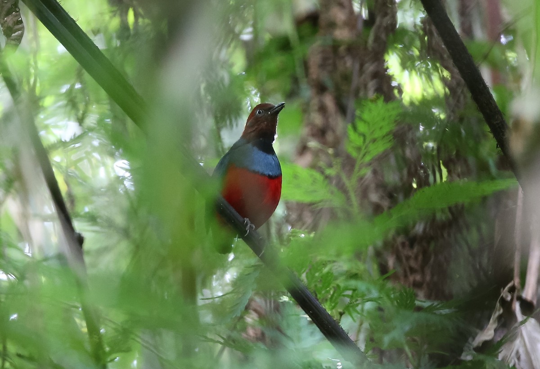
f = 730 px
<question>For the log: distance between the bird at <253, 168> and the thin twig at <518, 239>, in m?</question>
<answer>~0.309 m.</answer>
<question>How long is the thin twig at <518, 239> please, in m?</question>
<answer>~0.115 m.</answer>
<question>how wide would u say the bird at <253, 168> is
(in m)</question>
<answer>~0.073 m.</answer>
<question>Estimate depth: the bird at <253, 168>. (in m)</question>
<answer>~0.875 m.</answer>
